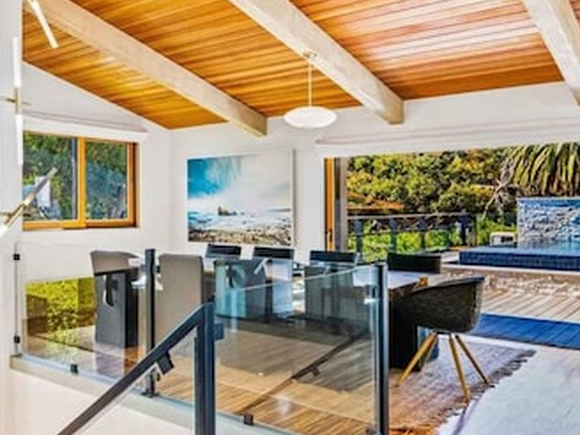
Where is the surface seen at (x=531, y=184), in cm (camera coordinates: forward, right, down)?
(1242, 447, -61)

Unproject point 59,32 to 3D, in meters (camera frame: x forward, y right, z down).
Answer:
(6.10, -2.38, -1.90)

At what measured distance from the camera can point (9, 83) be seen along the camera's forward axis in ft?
16.8

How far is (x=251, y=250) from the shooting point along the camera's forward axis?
6.72 meters

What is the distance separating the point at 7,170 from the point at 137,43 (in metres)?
2.01

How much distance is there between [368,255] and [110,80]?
374 centimetres

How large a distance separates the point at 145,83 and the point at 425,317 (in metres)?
4.49

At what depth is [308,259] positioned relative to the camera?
6799 millimetres

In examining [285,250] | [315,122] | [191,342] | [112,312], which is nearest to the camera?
[191,342]

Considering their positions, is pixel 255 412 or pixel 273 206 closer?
pixel 255 412

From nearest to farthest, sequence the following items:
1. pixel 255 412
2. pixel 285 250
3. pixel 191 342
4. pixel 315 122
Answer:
pixel 191 342, pixel 255 412, pixel 315 122, pixel 285 250

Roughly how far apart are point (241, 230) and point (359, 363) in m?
4.89

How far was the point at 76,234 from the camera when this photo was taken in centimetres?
743

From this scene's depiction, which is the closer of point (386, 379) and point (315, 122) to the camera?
point (386, 379)

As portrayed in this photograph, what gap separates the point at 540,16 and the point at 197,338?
3681 mm

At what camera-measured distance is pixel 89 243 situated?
7.54 metres

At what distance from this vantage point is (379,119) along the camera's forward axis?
7096mm

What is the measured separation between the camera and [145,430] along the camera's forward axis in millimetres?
2947

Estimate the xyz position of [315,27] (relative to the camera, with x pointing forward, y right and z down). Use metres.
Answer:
(5.37, 0.20, -1.62)

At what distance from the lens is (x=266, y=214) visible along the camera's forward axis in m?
7.93

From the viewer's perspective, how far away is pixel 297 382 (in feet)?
11.2

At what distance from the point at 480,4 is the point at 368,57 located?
4.23 ft
